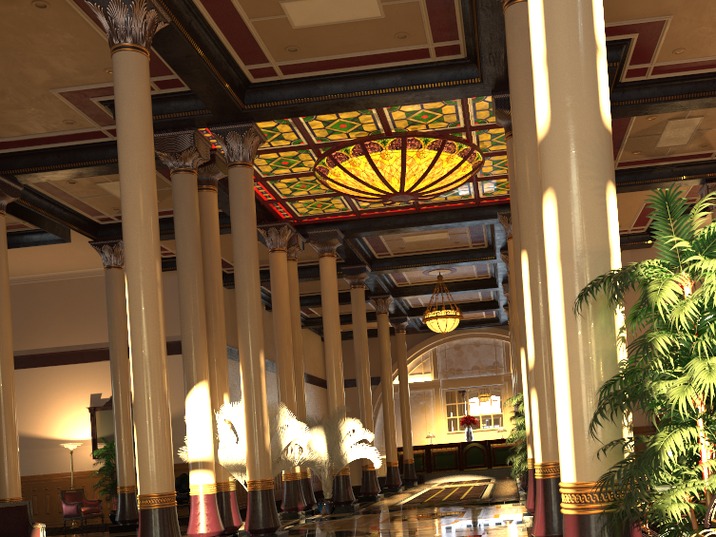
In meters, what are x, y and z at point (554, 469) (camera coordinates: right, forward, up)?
(1.85, 7.43, -1.84)

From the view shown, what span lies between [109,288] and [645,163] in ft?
35.4

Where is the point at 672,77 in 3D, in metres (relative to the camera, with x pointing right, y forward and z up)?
(4.46, 12.20, 2.71)

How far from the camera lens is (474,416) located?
97.9 feet

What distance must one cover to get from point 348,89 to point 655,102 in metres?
4.45

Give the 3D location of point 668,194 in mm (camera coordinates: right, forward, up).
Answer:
(1246, 3351, 302)

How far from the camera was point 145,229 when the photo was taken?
870 cm

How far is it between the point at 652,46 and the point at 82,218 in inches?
432

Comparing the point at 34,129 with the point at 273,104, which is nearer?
the point at 273,104

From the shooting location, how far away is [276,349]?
16.7 m

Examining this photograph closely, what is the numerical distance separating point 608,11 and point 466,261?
11.4m

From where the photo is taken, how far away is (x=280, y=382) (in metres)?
16.5

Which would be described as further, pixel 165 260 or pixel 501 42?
pixel 165 260

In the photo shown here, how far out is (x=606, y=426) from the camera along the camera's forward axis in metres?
3.58

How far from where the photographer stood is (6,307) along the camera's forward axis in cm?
1363

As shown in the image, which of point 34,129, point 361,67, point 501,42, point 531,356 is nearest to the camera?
point 531,356

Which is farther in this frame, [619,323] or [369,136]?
[369,136]

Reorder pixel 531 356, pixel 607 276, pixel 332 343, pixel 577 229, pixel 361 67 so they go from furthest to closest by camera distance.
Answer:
pixel 332 343 → pixel 361 67 → pixel 531 356 → pixel 577 229 → pixel 607 276

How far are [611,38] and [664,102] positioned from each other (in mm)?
1811

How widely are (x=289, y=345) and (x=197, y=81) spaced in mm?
6809

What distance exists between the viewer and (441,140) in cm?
1382

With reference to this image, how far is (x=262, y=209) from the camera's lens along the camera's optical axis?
17098 mm

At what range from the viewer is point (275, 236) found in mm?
17115
